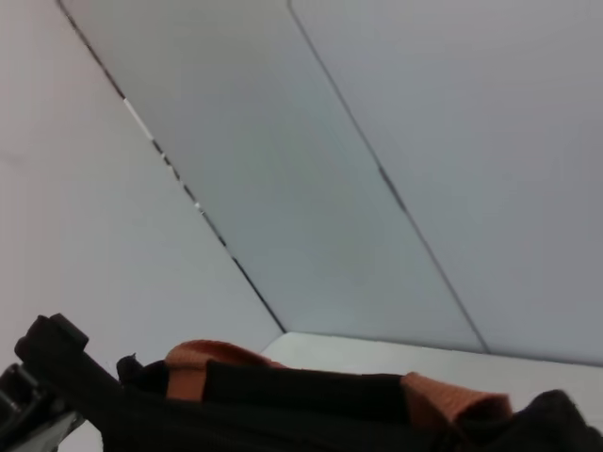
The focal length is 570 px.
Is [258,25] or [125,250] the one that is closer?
[258,25]

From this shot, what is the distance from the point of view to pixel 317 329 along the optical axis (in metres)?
0.81

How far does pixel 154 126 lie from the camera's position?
796mm

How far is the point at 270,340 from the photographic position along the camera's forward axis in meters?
0.89

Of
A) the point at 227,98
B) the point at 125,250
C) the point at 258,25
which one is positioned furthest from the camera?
the point at 125,250

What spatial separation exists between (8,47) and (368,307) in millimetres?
553

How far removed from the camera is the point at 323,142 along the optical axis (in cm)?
56.0

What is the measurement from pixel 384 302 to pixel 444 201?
19.6cm

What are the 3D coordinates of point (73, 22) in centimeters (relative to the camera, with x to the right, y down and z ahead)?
(-31.3, -27.4, 76.8)

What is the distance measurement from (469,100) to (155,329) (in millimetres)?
561

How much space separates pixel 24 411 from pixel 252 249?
1.946 ft

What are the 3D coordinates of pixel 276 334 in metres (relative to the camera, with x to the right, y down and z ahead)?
(-0.050, 0.169, 0.899)

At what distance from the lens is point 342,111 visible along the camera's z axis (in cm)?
51.6

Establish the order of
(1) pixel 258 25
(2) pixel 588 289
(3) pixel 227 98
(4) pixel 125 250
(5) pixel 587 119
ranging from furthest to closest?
(4) pixel 125 250 > (3) pixel 227 98 > (1) pixel 258 25 > (2) pixel 588 289 > (5) pixel 587 119

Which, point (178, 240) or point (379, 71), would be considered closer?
point (379, 71)

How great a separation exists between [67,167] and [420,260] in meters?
0.48

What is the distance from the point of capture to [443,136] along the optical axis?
1.465 feet

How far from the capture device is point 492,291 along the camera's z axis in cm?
51.0

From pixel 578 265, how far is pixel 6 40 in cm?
69.9

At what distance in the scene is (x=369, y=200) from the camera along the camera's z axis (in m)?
0.56

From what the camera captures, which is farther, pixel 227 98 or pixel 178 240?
pixel 178 240

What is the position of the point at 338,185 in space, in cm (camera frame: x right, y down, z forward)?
(3.1, -4.4, 58.2)

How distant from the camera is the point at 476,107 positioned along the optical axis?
1.345ft
